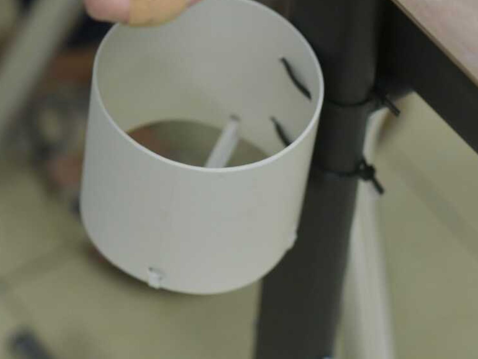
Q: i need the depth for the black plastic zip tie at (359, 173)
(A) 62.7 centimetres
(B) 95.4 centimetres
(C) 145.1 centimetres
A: (B)
